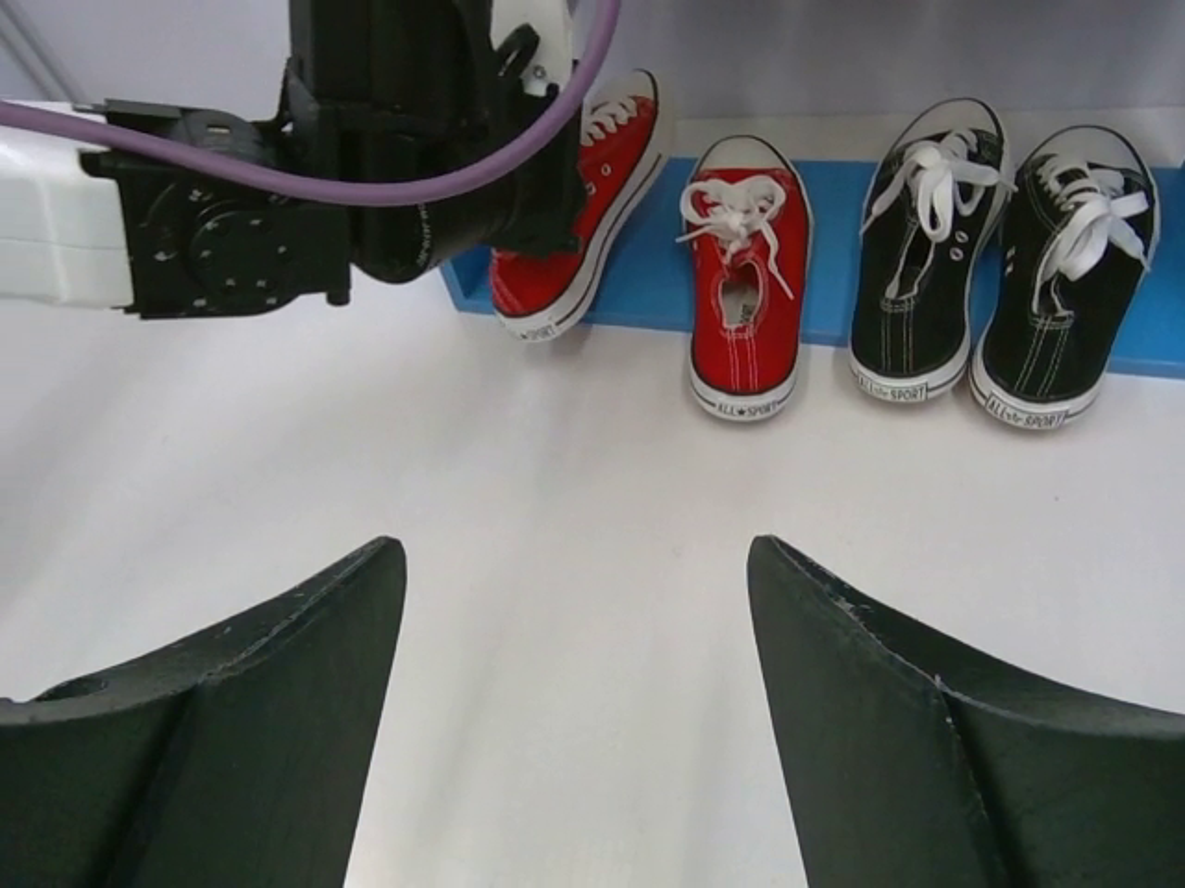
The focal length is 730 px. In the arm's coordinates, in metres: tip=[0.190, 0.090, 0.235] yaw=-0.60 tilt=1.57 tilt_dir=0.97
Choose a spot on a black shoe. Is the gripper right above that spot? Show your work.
Black shoe: pixel (1084, 217)
Where the gripper would land: (665, 818)
Gap right in the image ≈ 0.248 m
Gap up in the image ≈ 0.254 m
Image right, in the arm's axes = (cos(yaw), sin(yaw)) = (cos(-0.60), sin(-0.60)) = (0.825, -0.565)
Image up, in the arm's axes = (-sin(yaw), cos(yaw)) = (0.565, 0.825)
Move = gap right × image right + gap up × image up = 0.248 × (0.825, -0.565) + 0.254 × (0.565, 0.825) = (0.348, 0.069) m
New position = tip + move = (0.190, 0.090) + (0.348, 0.069) = (0.538, 0.159) m
Distance to move = √(0.348² + 0.069²) = 0.355 m
Lined up (within 0.02 m)? 0.355 ≥ 0.02, so no
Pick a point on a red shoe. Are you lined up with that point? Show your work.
Red shoe: pixel (541, 295)
Where the gripper would land: (665, 818)
Gap right in the image ≈ -0.052 m
Gap up in the image ≈ 0.289 m
Image right, in the arm's axes = (cos(yaw), sin(yaw)) = (cos(-0.60), sin(-0.60)) = (0.825, -0.565)
Image up, in the arm's axes = (-sin(yaw), cos(yaw)) = (0.565, 0.825)
Move = gap right × image right + gap up × image up = -0.052 × (0.825, -0.565) + 0.289 × (0.565, 0.825) = (0.120, 0.268) m
New position = tip + move = (0.190, 0.090) + (0.120, 0.268) = (0.310, 0.358) m
Distance to move = √(0.120² + 0.268²) = 0.294 m
Lined up (within 0.02 m)? 0.294 ≥ 0.02, so no
